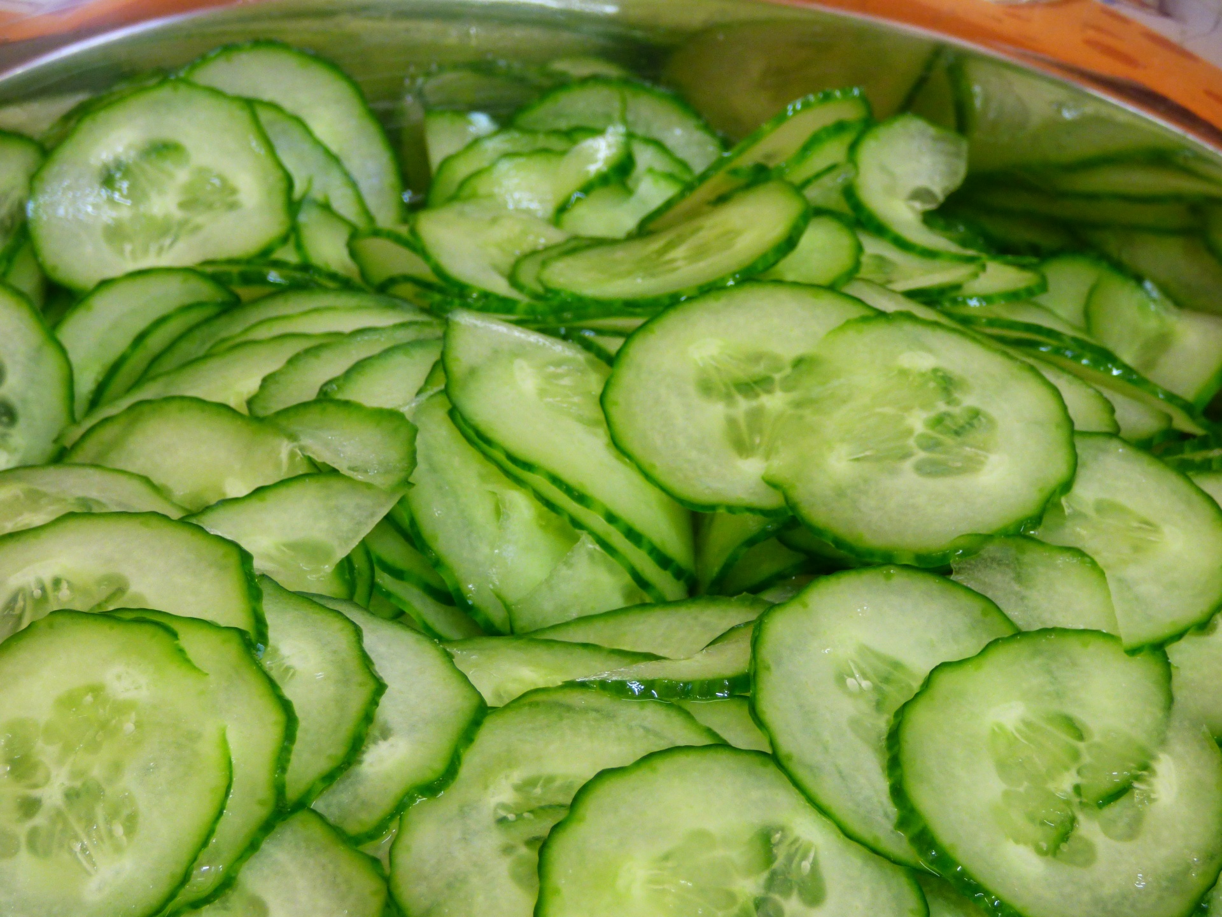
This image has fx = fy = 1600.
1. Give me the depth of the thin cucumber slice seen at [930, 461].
24.0 centimetres
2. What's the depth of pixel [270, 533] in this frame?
24.1 centimetres
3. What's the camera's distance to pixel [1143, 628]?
23.8 centimetres
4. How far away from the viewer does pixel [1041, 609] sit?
23.6 centimetres
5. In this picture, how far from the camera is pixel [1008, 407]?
24.6 centimetres
